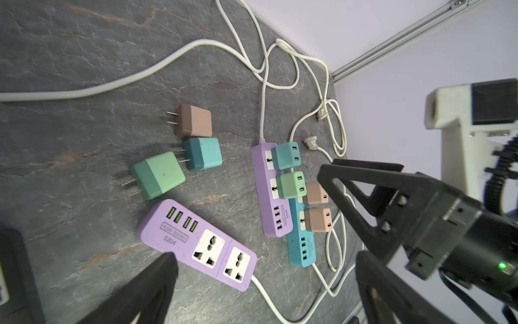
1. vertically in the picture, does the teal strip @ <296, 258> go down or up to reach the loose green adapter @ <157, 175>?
up
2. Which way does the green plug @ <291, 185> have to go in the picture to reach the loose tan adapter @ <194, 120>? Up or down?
up
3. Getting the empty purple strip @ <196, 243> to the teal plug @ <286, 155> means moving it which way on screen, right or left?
right
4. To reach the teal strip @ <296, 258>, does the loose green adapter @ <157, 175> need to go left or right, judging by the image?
right
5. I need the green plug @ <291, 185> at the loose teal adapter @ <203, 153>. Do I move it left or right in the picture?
left
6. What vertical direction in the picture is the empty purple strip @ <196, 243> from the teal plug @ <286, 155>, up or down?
down
